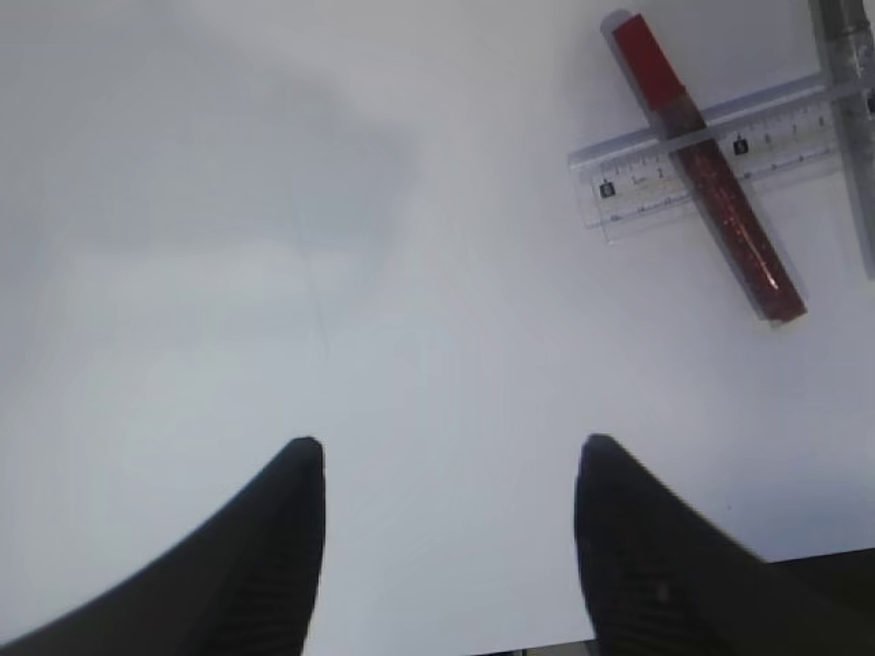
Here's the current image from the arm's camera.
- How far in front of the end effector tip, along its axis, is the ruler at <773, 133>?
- The approach-axis offset between the TCP and the ruler at <773, 133> is 15.5 centimetres.
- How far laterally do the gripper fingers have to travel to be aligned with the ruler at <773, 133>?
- The side-to-side move that centers the gripper on the ruler at <773, 133> is 11.9 centimetres to the right.
